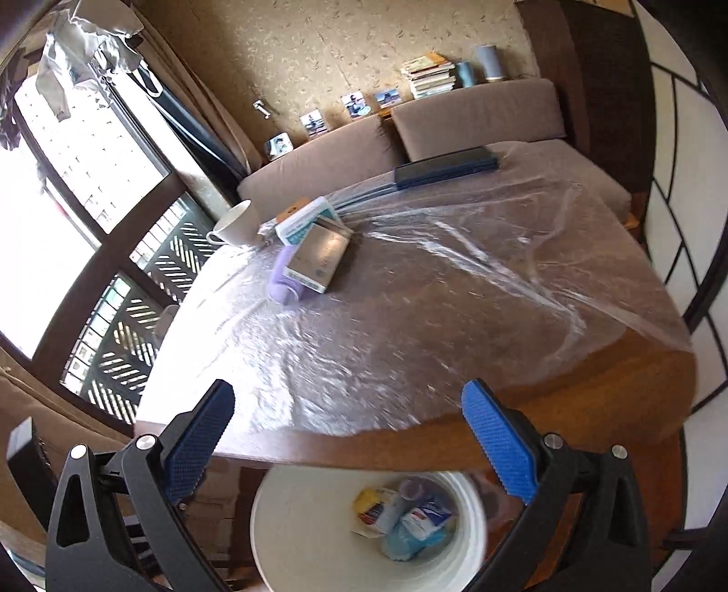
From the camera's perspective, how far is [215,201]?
147.9 cm

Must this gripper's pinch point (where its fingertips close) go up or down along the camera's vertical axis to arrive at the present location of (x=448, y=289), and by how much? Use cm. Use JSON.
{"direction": "up", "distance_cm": 5.2}

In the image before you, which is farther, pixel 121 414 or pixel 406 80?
pixel 406 80

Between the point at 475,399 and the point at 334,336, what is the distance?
178mm

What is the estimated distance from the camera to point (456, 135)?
1.14 m

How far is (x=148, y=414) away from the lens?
33.2 centimetres

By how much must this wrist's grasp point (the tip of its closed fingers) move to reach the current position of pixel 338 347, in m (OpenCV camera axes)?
(-0.013, 0.000, 0.125)

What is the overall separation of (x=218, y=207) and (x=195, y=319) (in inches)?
54.17

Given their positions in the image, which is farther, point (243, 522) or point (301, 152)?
point (301, 152)

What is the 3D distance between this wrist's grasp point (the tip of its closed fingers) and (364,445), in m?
0.09

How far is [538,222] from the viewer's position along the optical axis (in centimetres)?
23.0

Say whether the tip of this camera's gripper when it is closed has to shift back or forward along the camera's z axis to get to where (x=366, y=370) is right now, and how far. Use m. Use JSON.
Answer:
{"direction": "forward", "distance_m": 0.097}

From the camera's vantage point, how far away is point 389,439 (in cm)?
18.2

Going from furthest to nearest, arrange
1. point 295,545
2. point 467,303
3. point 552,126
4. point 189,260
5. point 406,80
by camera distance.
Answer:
point 189,260, point 406,80, point 552,126, point 295,545, point 467,303

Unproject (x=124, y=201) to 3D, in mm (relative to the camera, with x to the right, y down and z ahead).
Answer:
(-1189, -558, 1035)

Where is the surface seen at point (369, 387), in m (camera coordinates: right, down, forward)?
(0.015, 0.063, 0.215)

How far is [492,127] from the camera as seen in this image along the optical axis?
1.06 metres

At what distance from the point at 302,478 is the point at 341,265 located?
0.962 feet

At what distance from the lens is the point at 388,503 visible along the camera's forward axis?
0.39 meters

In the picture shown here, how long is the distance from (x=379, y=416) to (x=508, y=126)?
152.1 centimetres

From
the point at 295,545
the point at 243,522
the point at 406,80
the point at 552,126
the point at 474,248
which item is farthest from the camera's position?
the point at 406,80

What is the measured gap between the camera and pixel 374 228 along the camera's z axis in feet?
1.13

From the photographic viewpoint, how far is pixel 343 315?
27.6 cm

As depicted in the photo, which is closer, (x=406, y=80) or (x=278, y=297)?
(x=278, y=297)

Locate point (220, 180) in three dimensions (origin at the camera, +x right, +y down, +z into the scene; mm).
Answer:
(-780, -763, 1431)

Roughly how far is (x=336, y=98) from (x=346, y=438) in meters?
1.73

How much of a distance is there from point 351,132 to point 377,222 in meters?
1.14
